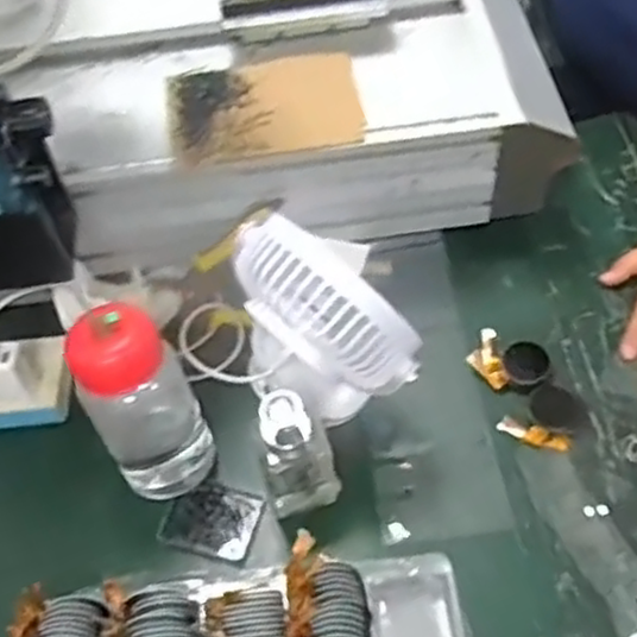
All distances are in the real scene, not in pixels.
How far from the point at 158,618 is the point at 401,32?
1.821 feet

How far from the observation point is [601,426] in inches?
26.86

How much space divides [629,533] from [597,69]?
0.520 metres

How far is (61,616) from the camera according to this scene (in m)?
0.574

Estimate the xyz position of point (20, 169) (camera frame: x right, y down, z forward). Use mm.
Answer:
(-213, -107, 593)

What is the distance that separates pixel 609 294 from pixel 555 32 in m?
0.359

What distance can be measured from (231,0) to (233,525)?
0.459 m

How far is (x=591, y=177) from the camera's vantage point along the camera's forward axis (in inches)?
33.52

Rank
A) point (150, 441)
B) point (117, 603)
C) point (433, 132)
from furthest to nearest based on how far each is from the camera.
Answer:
1. point (433, 132)
2. point (150, 441)
3. point (117, 603)

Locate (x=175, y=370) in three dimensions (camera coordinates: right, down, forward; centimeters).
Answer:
(-11.0, 4.0, 63.5)

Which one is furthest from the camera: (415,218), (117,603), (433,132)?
(415,218)

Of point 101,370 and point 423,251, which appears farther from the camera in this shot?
point 423,251

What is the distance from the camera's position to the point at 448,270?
2.568 feet

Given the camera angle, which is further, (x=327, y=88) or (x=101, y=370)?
(x=327, y=88)

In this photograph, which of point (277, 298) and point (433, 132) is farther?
point (433, 132)

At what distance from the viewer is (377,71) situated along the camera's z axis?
0.754 metres

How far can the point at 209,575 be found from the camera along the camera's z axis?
61.7 cm

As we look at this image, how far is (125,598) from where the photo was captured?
0.566 m

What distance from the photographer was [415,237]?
0.799m

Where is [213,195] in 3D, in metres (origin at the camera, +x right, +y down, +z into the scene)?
(-0.094, -0.110, 0.742)

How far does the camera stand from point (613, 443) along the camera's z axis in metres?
0.671

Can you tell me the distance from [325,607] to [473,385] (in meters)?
0.245

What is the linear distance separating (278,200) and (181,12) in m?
0.221
